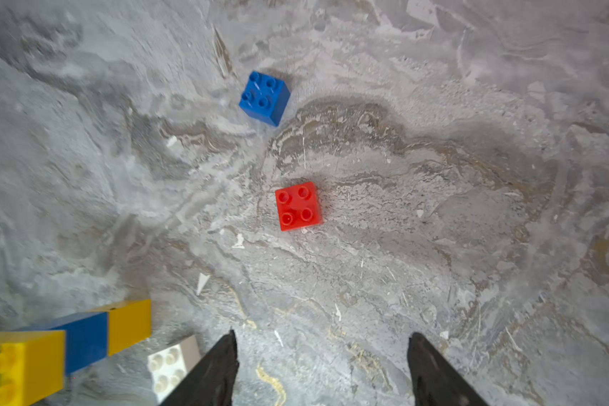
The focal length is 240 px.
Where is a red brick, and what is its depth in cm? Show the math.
Location: (298, 206)
Endpoints: (294, 185), (302, 227)
Apparent size = √((302 - 294)² + (227 - 185)²) = 43 px
Physical size ≈ 3.2 cm
Distance from the camera = focal length · physical size / apparent size = 240 · 3.2 / 43 = 17.9 cm
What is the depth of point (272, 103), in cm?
20.3
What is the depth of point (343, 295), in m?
0.198
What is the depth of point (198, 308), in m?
0.220
